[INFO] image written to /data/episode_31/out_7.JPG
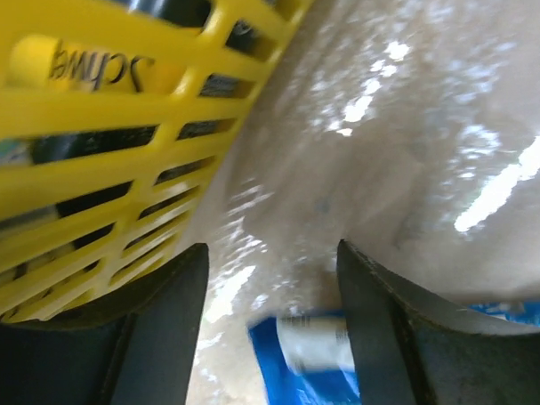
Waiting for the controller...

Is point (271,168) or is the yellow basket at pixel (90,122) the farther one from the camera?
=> Point (271,168).
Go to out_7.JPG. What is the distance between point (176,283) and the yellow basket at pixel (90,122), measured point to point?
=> 52 millimetres.
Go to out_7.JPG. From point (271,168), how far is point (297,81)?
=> 37 millimetres.
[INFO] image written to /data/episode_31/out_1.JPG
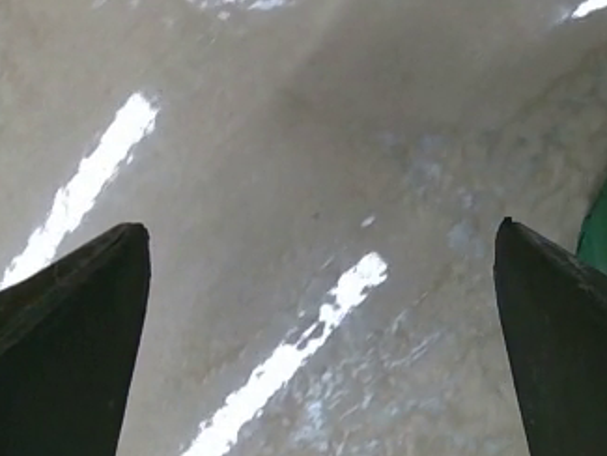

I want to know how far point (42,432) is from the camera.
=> 100 millimetres.
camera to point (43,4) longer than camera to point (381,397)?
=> Nope.
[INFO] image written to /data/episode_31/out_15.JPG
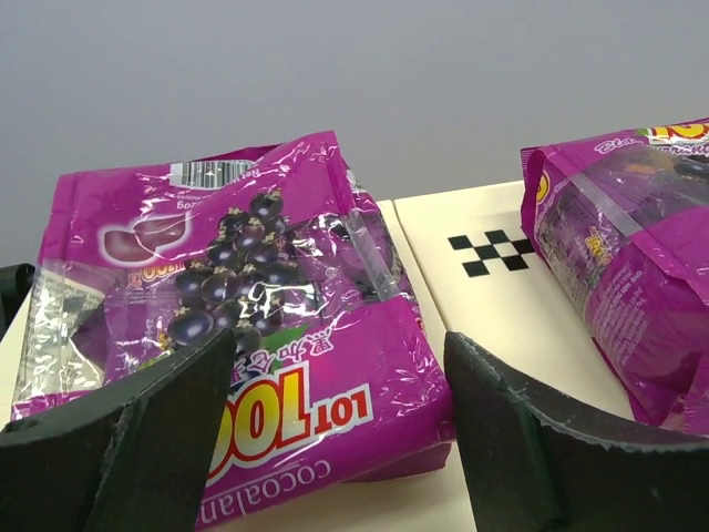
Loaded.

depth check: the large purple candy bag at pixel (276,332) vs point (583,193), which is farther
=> Point (583,193).
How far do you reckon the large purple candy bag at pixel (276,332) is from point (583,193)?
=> 149 millimetres.
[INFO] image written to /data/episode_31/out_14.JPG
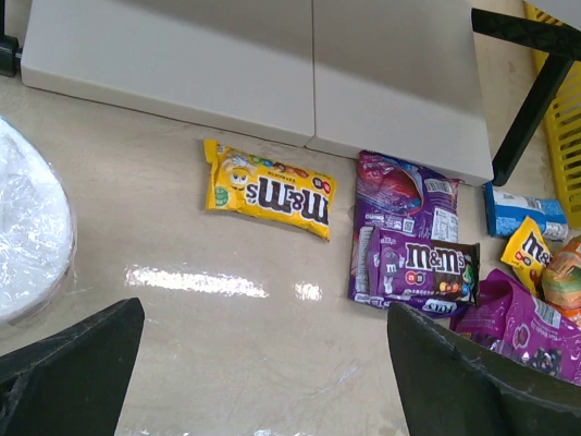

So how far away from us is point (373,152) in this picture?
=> 411 millimetres.
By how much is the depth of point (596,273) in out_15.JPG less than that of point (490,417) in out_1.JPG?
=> 32 millimetres.
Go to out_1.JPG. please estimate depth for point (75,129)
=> 196 millimetres.
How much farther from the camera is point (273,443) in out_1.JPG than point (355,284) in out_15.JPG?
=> 67 millimetres.
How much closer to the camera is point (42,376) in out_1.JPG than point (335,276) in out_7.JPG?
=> 56 millimetres.
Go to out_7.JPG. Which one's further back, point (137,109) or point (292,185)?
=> Point (292,185).
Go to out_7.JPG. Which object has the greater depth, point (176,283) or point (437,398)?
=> Point (176,283).
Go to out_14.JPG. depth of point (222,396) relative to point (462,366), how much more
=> 227 millimetres.
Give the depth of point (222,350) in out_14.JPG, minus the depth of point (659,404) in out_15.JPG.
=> 165 millimetres.
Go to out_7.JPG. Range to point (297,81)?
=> 139 millimetres.
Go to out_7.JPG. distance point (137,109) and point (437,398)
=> 82 millimetres.
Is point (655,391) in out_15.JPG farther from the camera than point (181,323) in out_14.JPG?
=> Nope.
